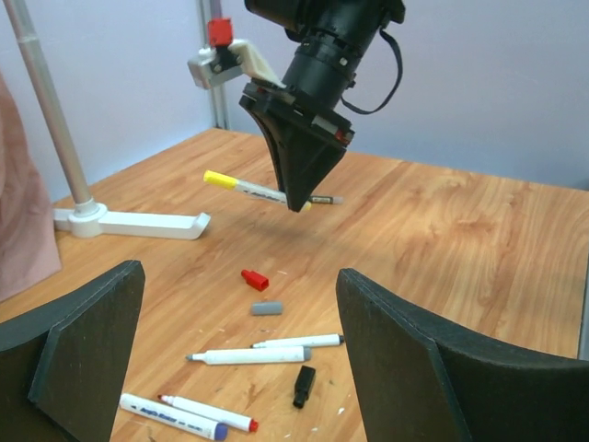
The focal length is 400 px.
Using screen coordinates where y increases downward, is the dy needed to move a cursor from the yellow-capped pen at (216, 179) to the white pen at (238, 421) negative or positive? positive
If rows were numbered upward starting from the bottom edge, which of the yellow-capped pen at (216, 179) or the white pen at (238, 421) would be in a higher-numbered row? the yellow-capped pen
